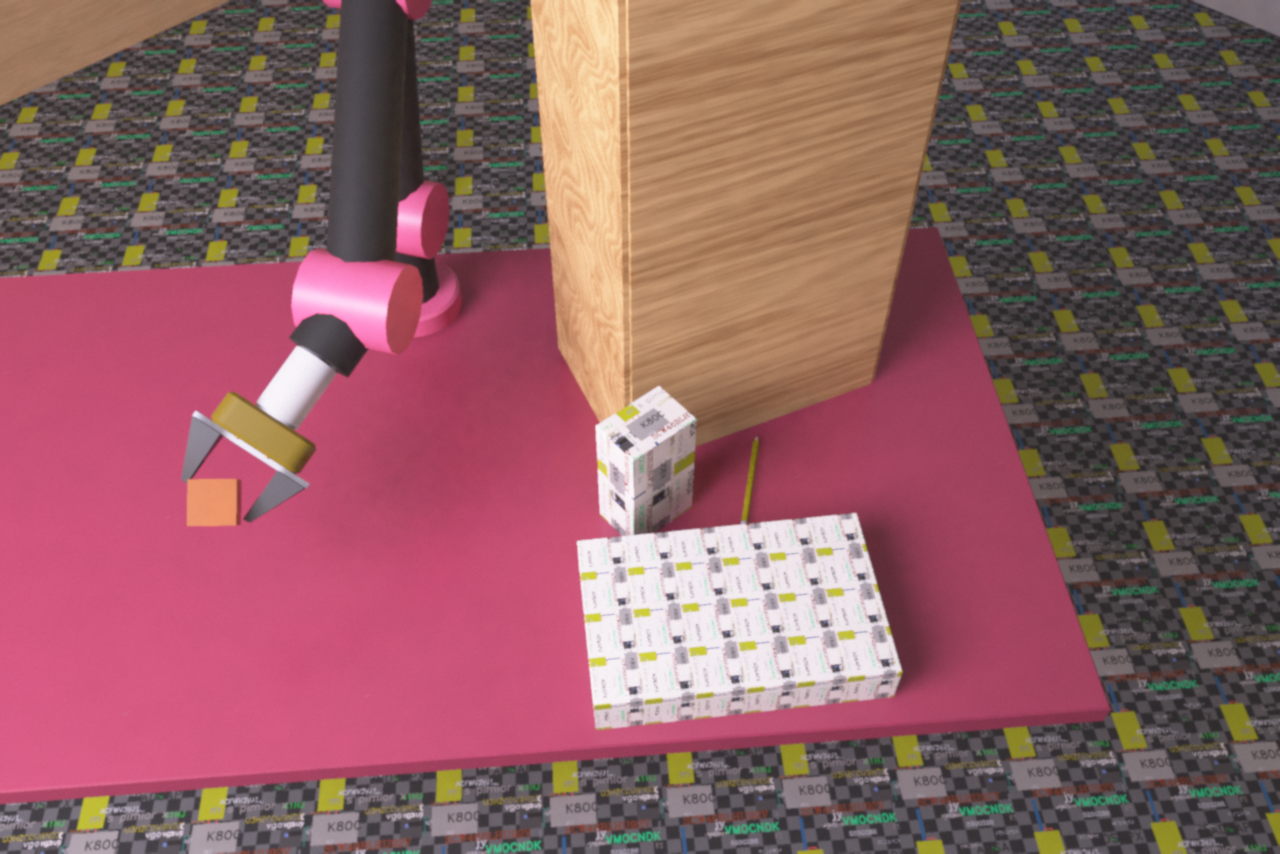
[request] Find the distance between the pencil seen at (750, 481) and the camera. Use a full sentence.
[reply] The depth at the pencil seen at (750, 481) is 4.5 feet.
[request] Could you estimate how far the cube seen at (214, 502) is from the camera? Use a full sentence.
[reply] The distance between the lens and the cube seen at (214, 502) is 3.7 feet.
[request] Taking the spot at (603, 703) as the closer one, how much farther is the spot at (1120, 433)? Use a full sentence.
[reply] The camera's distance to the spot at (1120, 433) is greater than its distance to the spot at (603, 703) by 4.5 feet.
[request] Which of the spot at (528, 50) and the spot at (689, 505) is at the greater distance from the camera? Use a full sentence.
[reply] Out of the spot at (528, 50) and the spot at (689, 505), the one further from the camera is the spot at (528, 50).
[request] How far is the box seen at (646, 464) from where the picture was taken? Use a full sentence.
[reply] Relative to the camera, the box seen at (646, 464) sits at a depth of 4.0 feet.
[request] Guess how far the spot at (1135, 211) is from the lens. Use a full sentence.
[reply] The depth at the spot at (1135, 211) is 9.8 feet.
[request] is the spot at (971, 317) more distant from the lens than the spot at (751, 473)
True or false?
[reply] true
